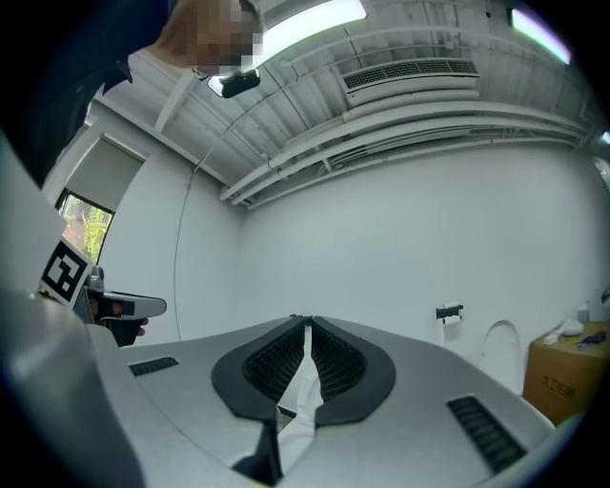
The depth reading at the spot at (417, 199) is 3.3ft.
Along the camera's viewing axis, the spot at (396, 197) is 3.7ft out.
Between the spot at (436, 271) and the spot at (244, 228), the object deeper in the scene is the spot at (244, 228).
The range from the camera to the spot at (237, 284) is 5.9ft.
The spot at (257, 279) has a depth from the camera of 5.4ft.
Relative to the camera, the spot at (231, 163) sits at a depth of 5.5ft.
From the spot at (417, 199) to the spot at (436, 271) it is 2.0ft.
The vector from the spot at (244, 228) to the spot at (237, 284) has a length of 2.9ft.
